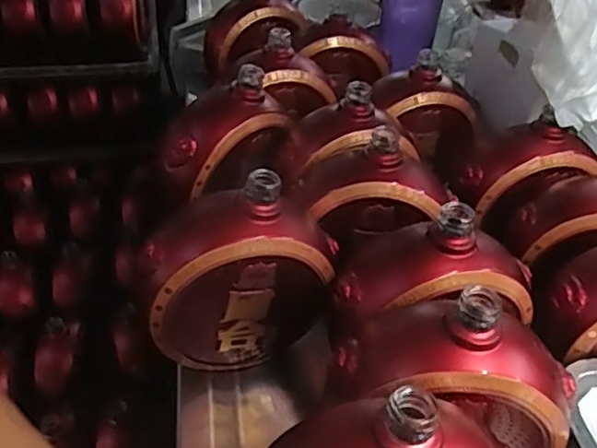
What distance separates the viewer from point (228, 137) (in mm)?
491

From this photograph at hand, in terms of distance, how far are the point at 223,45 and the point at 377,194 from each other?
0.386 metres

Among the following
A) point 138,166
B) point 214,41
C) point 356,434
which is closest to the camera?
point 356,434

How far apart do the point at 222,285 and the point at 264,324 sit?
0.154 ft

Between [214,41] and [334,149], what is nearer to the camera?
[334,149]

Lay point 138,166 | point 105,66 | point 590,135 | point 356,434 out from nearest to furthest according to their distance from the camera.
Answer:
point 356,434 < point 590,135 < point 105,66 < point 138,166

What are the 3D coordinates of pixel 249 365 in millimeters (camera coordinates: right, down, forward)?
(-37, 107, 457)

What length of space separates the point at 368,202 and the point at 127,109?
793mm

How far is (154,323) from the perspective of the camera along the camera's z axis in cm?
39.5

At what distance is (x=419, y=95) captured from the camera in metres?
0.580

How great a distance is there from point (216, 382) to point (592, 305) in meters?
0.271

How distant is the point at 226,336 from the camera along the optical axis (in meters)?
0.421

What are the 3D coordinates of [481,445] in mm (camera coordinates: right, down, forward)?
(91, 110, 300)

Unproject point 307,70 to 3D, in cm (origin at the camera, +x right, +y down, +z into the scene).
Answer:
(0.9, -15.4, 60.6)

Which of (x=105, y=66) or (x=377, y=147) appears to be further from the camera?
(x=105, y=66)

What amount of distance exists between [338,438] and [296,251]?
0.444ft

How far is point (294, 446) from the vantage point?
29.2 cm

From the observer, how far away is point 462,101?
24.03 inches

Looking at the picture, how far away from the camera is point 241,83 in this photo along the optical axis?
1.689 feet

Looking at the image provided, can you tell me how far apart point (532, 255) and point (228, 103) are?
0.910ft

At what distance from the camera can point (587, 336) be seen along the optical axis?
0.398 meters

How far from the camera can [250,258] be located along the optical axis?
38.0cm

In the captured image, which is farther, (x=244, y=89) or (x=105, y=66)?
(x=105, y=66)
